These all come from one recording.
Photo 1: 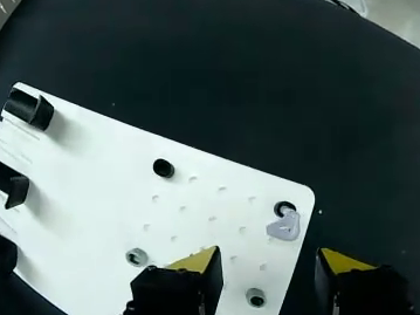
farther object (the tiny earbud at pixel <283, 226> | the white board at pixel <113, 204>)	the white board
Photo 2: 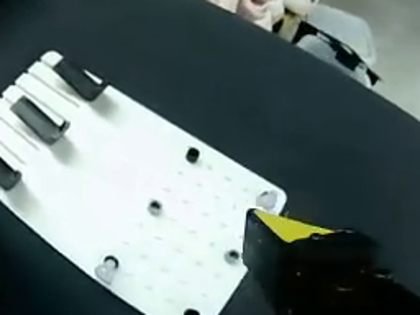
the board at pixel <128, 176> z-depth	0.307 m
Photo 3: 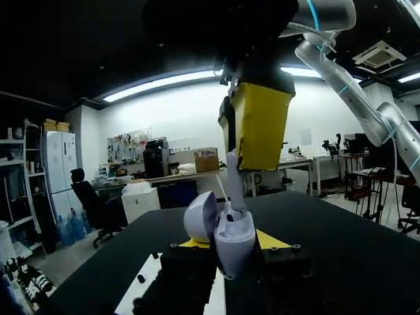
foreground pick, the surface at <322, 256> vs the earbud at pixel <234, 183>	the earbud at pixel <234, 183>
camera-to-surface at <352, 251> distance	0.173 m
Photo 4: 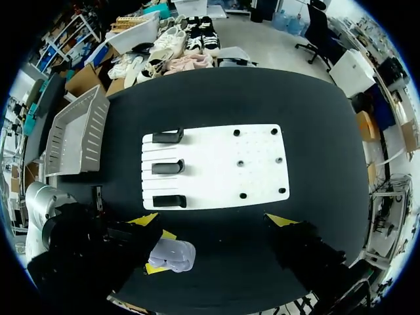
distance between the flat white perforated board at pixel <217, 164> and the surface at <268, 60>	1.695 m
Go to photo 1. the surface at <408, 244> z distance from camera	0.144 m
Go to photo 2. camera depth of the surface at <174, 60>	0.377 m
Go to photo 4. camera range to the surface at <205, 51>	0.559 m
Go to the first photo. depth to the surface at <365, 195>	0.155 m
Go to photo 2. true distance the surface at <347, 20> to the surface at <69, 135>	1.641 m
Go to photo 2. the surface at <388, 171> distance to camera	0.372 m
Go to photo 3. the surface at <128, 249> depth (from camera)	0.340 m
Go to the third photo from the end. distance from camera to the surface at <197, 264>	0.289 m
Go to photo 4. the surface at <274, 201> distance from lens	0.247 m
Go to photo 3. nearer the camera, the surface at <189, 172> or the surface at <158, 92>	the surface at <189, 172>
